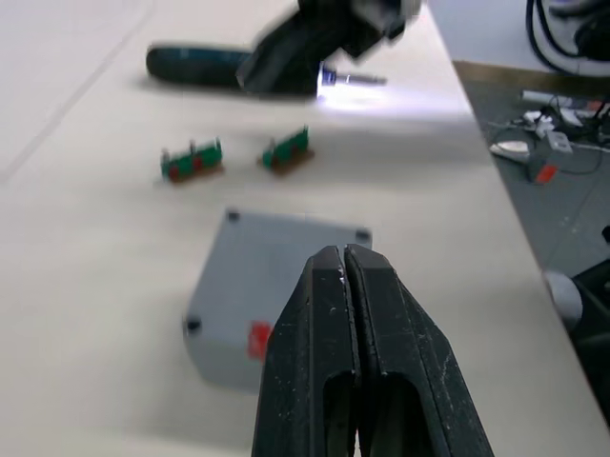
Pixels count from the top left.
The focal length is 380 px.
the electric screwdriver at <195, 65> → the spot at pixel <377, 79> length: 19.5cm
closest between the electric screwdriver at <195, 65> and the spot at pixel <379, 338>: The spot at pixel <379, 338>
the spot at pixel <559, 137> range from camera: 127.1cm
